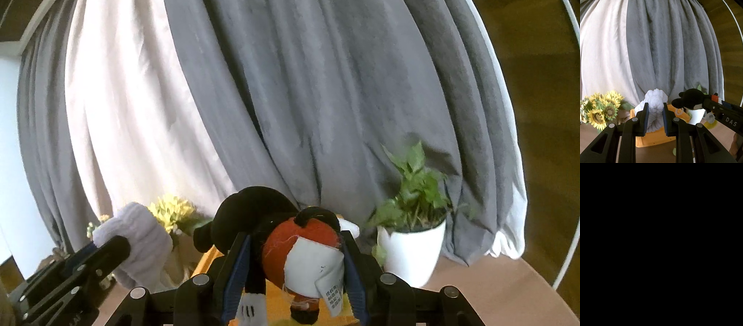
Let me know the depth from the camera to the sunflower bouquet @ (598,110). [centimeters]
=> 19.9 centimetres
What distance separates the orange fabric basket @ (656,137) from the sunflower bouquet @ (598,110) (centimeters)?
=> 28.9 centimetres
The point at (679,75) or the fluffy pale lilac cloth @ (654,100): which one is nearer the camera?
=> the fluffy pale lilac cloth @ (654,100)
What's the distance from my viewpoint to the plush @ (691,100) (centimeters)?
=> 16.3 centimetres
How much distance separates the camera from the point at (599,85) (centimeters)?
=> 35.0 centimetres
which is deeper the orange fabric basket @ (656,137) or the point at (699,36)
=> the point at (699,36)
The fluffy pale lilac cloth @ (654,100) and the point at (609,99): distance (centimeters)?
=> 31.6 centimetres
